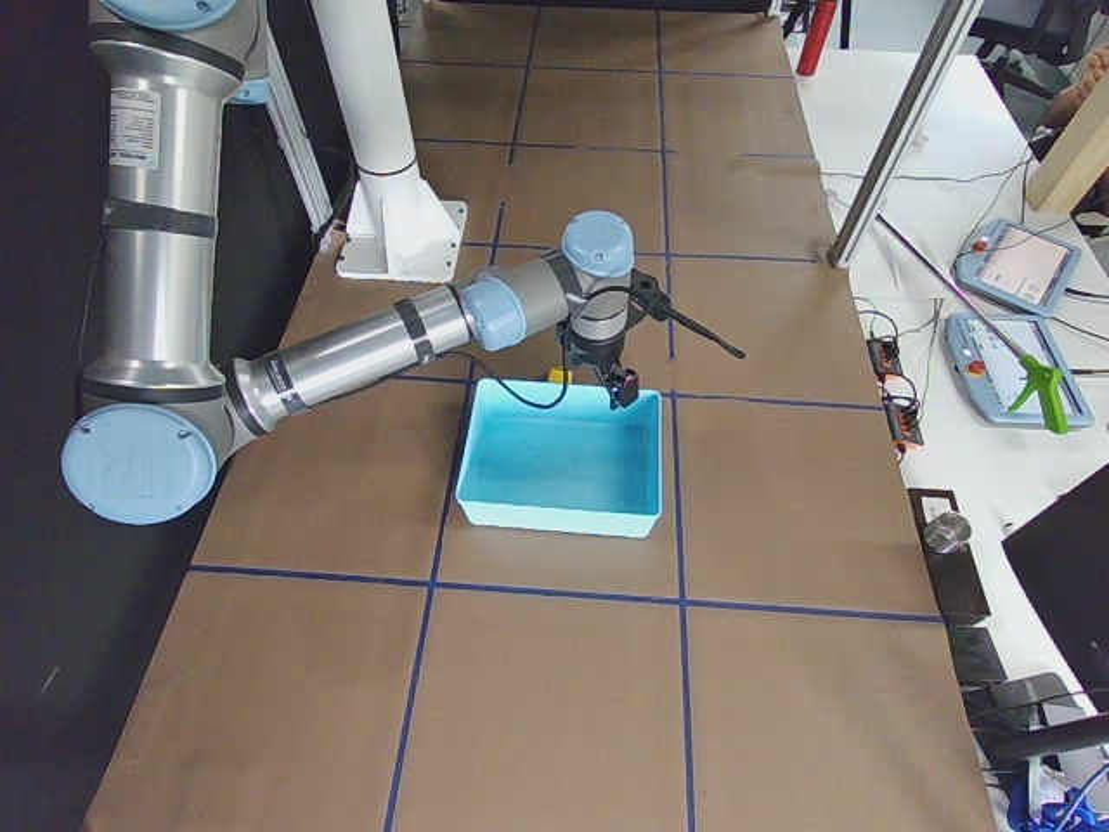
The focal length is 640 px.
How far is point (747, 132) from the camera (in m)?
1.761
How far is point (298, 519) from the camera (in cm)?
108.8
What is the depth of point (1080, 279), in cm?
157.0
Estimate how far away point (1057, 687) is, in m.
1.021
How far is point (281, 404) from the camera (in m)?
0.739
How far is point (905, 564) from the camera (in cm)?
104.2
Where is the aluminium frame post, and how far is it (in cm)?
(946, 35), 102.9 cm
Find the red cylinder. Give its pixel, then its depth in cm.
(818, 25), 200.9 cm
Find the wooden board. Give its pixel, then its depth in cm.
(1064, 175), 164.6 cm
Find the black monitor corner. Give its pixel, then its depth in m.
(1059, 559), 0.907 m
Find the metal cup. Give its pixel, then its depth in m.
(946, 533), 1.083 m
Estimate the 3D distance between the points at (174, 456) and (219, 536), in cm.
57.6
